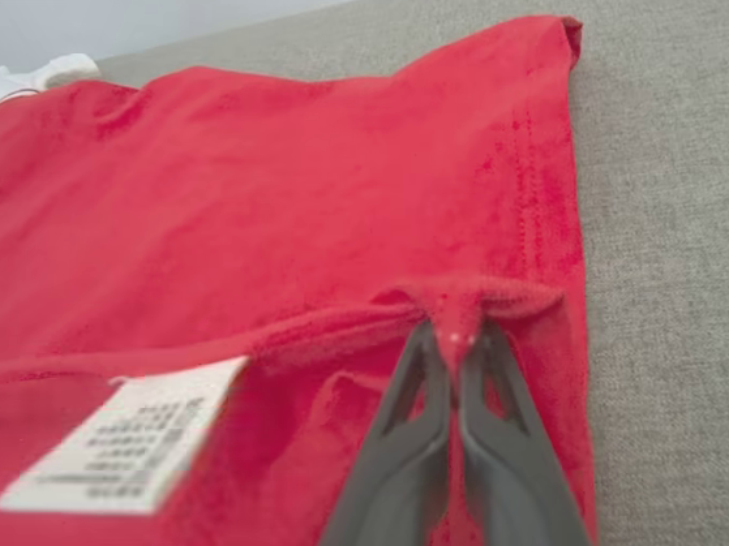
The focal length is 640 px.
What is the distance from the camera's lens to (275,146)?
24.8 centimetres

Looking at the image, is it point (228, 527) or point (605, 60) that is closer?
point (228, 527)

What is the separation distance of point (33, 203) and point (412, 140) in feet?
0.523

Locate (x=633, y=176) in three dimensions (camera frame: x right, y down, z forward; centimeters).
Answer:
(8.3, -3.1, 19.1)

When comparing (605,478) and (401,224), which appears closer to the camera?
(605,478)

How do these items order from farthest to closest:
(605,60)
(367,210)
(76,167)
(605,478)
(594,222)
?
(76,167), (605,60), (367,210), (594,222), (605,478)

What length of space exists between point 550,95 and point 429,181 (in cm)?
5.0

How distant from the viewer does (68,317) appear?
219 millimetres

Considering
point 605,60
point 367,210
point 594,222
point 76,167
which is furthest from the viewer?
point 76,167

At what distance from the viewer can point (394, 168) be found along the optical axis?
21.6 centimetres

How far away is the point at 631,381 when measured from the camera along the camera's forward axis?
14.6cm

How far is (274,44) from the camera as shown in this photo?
34.6cm

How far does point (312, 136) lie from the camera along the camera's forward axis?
0.806ft

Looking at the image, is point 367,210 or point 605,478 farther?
point 367,210

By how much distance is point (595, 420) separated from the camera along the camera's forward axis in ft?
0.470

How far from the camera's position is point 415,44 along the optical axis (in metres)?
0.302

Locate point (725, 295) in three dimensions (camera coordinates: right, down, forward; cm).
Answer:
(9.3, 0.5, 15.2)

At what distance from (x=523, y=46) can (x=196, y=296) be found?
0.142m

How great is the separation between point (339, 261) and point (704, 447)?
0.374ft

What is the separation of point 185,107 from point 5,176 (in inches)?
3.44

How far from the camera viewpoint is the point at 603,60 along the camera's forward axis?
24.0cm

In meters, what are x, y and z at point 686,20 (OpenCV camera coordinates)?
(0.128, -0.102, 0.244)

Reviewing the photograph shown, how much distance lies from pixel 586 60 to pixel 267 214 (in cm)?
13.5
